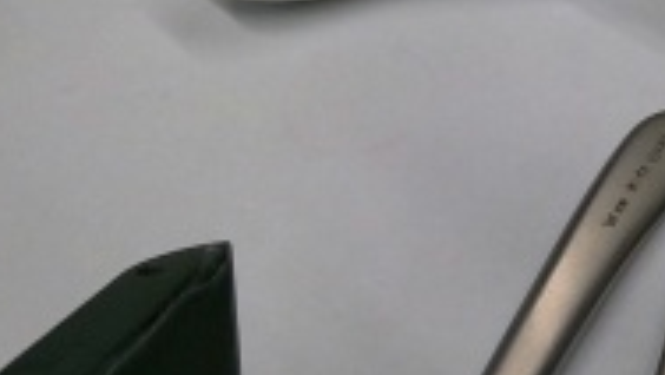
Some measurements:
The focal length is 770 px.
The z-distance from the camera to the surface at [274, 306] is 160 millimetres.
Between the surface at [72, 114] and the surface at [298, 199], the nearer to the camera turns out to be the surface at [298, 199].
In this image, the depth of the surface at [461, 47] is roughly 199 millimetres.
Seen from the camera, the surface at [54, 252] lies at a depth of 185 millimetres.
